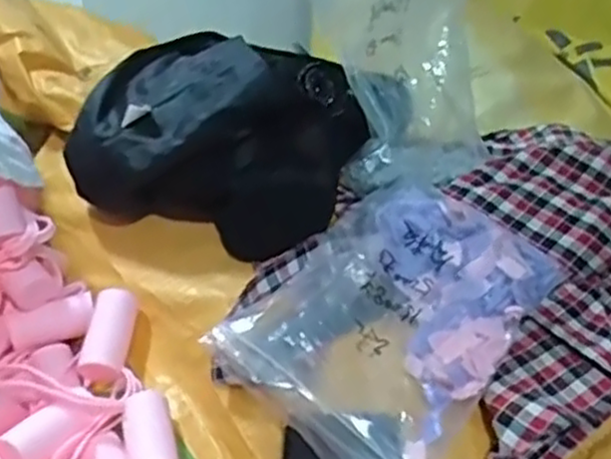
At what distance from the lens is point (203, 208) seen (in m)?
0.581

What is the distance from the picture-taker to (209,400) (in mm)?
516

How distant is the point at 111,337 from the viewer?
1.773 ft

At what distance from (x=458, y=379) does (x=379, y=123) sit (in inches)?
8.05

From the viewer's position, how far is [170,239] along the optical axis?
61.6 cm

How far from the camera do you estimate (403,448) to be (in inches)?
18.08

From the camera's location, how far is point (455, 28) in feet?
1.969

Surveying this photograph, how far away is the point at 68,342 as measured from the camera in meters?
0.565

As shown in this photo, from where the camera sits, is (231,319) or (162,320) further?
(162,320)

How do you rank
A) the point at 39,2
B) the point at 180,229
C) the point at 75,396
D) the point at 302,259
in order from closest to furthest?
the point at 75,396 → the point at 302,259 → the point at 180,229 → the point at 39,2

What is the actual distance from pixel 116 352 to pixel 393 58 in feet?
1.088

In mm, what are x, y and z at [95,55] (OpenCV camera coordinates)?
(-243, -201, 878)

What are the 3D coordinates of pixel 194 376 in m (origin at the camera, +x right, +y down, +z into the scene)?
(-0.077, 0.103, 0.527)

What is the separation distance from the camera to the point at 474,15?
3.307 ft

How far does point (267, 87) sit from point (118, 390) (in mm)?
237

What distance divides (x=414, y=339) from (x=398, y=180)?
0.154 m

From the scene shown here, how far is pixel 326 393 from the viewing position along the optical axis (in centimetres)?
50.4

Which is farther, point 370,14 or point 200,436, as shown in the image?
point 370,14

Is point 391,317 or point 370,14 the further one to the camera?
point 370,14

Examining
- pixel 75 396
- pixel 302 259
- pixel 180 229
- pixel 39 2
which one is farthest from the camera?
pixel 39 2

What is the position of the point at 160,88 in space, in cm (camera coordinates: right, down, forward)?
(-11.3, -11.1, 59.3)

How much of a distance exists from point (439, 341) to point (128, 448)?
215mm

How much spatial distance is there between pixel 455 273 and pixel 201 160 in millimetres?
202
